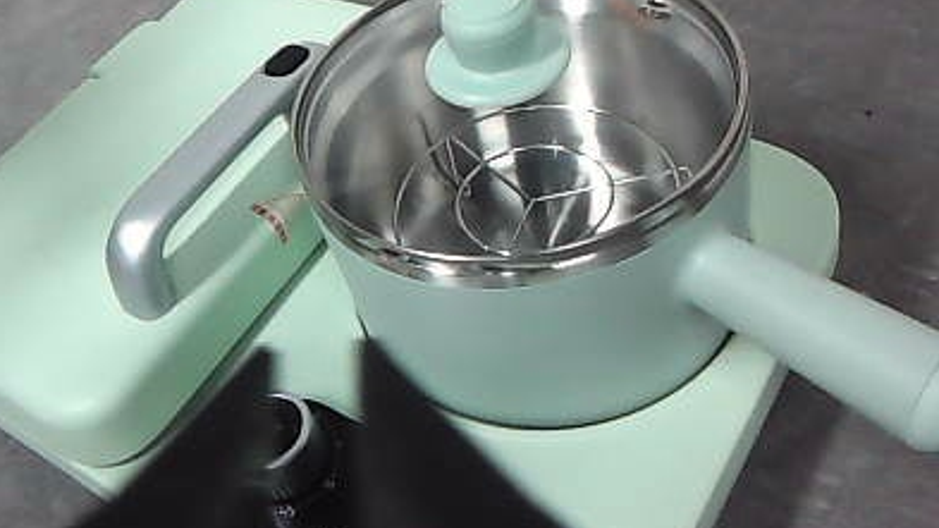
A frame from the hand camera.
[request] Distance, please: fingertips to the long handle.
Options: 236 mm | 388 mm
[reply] 236 mm
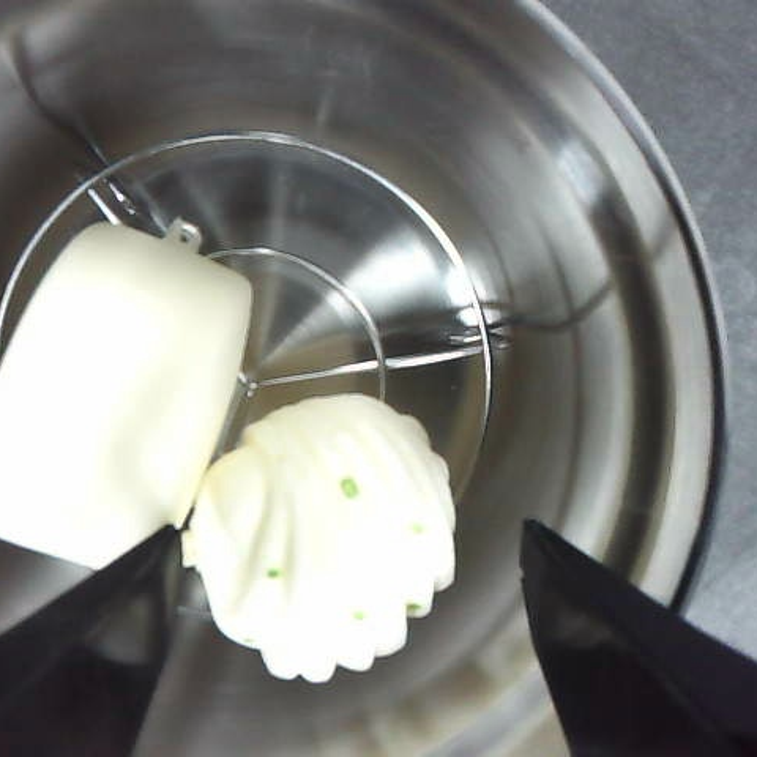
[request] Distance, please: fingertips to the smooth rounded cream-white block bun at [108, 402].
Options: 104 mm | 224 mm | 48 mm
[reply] 48 mm
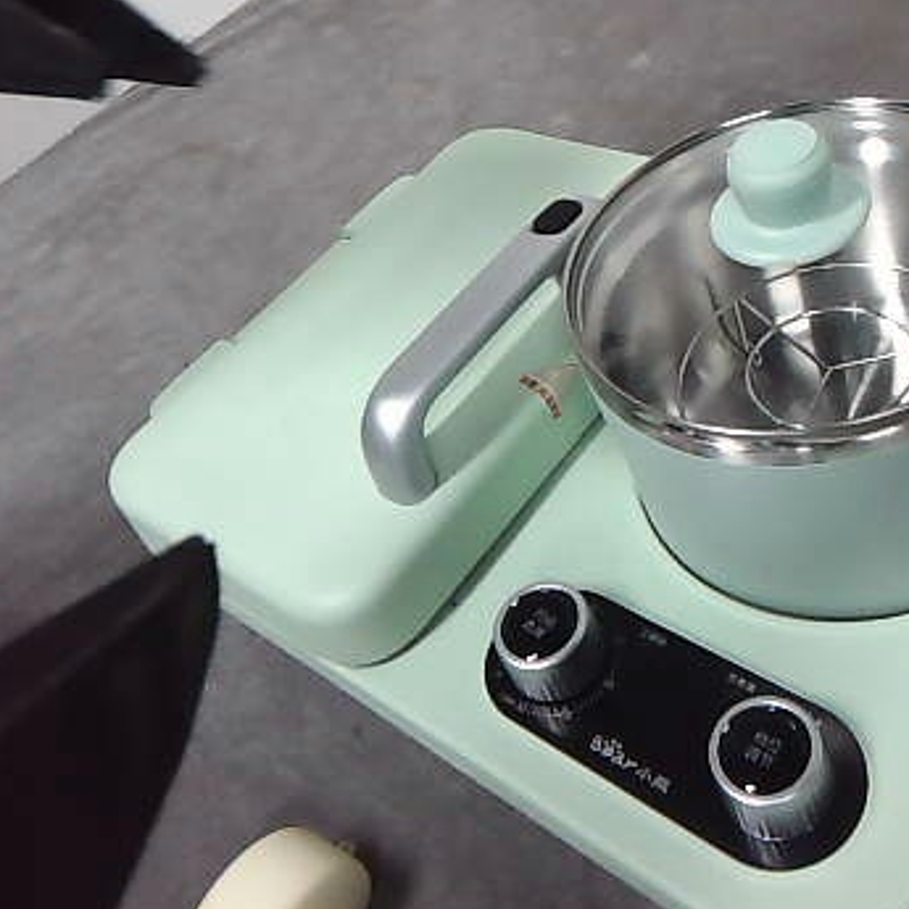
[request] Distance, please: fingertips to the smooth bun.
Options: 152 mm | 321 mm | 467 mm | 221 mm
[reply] 321 mm
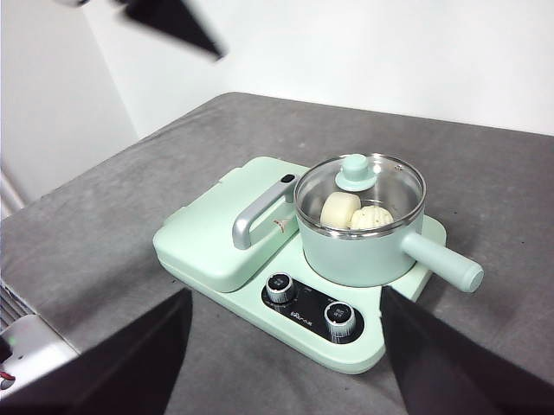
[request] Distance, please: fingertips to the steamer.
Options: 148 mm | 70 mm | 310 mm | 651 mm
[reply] 310 mm
